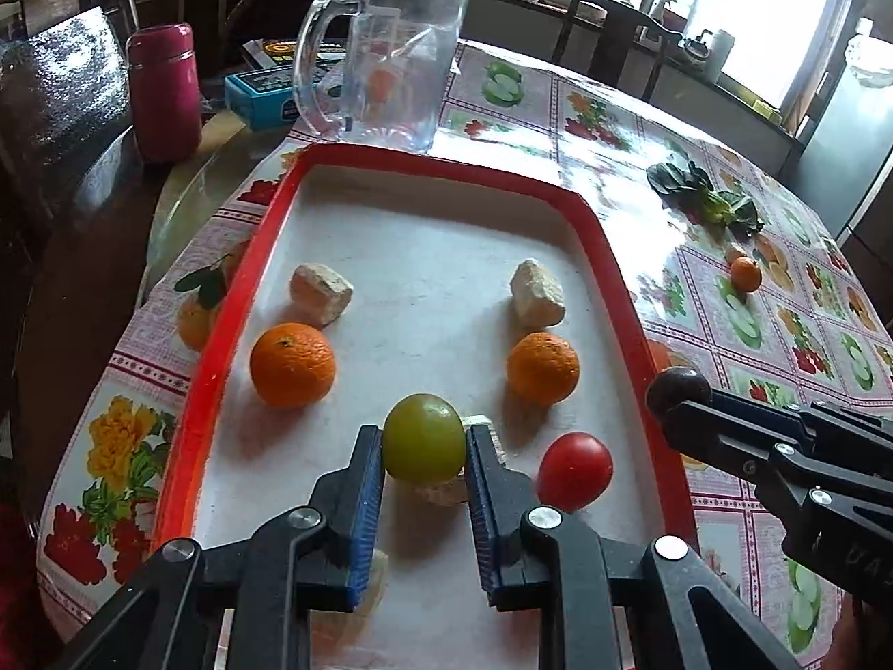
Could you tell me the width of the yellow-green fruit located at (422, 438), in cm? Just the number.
2.3

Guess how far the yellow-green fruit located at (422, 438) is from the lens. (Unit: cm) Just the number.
11.1

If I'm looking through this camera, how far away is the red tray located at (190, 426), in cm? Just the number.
13.2

